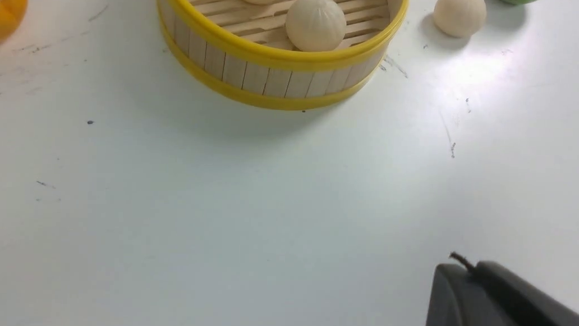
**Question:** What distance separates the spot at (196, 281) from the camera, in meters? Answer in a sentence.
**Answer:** Seen from the camera, the spot at (196, 281) lies at a depth of 0.350 m.

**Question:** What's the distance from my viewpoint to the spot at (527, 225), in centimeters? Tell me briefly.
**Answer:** The spot at (527, 225) sits 43.3 cm from the camera.

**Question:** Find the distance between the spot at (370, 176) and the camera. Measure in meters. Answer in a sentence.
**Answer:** The estimated depth of the spot at (370, 176) from the camera is 0.425 m.

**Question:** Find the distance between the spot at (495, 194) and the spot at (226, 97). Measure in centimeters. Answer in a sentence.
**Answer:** The actual distance between the spot at (495, 194) and the spot at (226, 97) is close to 24.5 cm.

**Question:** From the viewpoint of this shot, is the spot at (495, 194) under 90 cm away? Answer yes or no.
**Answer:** yes

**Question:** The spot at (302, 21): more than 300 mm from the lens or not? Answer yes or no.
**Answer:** yes

